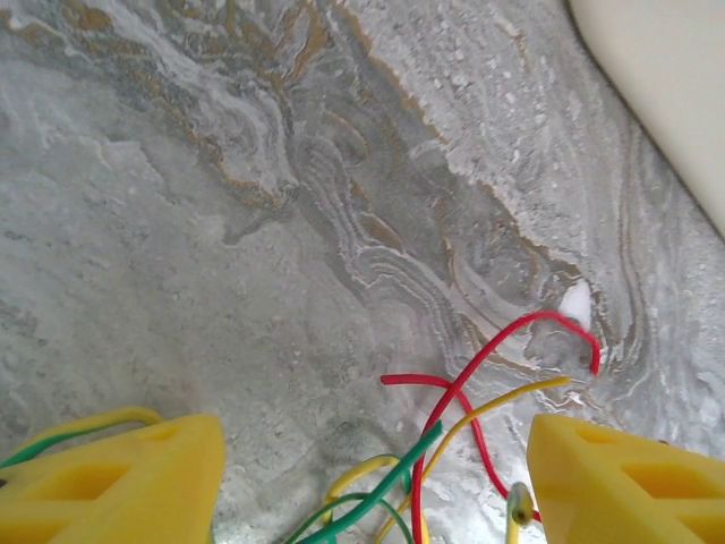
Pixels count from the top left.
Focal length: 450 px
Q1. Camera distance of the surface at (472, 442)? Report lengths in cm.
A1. 14.7 centimetres

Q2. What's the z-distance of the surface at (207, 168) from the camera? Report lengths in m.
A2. 0.101 metres

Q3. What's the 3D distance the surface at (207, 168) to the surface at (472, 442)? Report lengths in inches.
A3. 4.6 inches

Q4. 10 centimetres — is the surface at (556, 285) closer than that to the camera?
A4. no

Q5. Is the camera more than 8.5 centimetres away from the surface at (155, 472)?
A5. no

